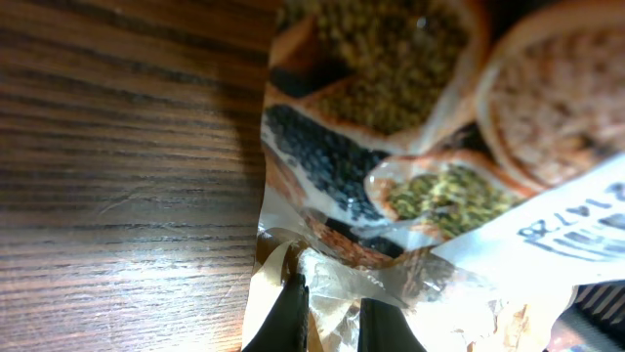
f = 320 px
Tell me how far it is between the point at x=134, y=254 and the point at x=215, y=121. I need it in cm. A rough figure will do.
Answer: 4 centimeters
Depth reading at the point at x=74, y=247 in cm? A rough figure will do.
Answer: 6 centimeters
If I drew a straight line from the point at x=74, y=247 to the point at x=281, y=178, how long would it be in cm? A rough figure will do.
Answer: 4 centimeters
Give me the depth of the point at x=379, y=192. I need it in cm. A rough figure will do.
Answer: 6 centimeters
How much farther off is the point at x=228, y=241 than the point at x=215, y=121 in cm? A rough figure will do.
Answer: 2 centimeters
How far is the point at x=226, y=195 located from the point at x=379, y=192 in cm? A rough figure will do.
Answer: 3 centimeters
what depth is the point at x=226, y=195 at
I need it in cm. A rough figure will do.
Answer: 6 centimeters
